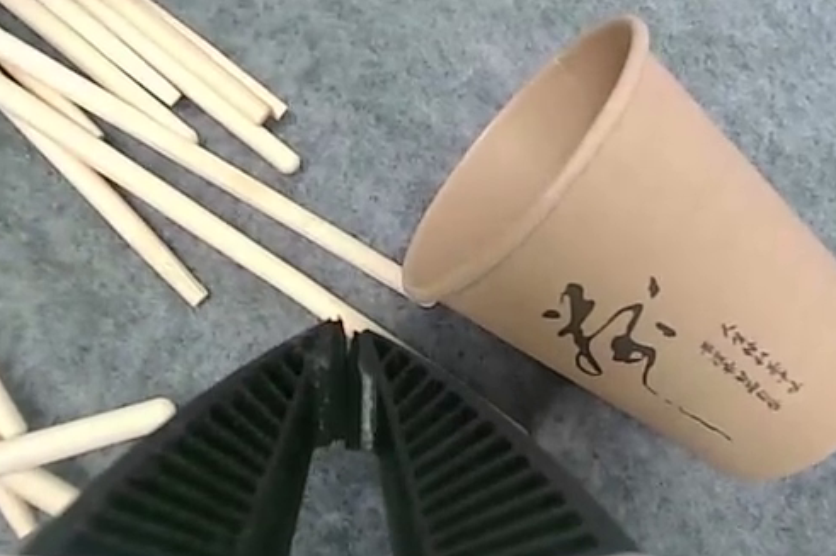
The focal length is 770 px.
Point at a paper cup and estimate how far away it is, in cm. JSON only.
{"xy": [646, 281], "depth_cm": 12.3}
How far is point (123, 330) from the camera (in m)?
0.148
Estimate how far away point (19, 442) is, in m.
0.131
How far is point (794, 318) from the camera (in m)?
0.130
